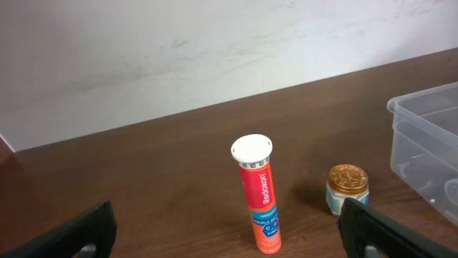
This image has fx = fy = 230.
The arm's lateral step to align the jaws with the container at <424, 110> is 10 inches to the right.
In the pointing direction, the distance still to close between the jaws and the small gold-lidded jar at <347, 185> is 5 inches.
The camera sees the white cap at <252, 147> at a depth of 7 inches.
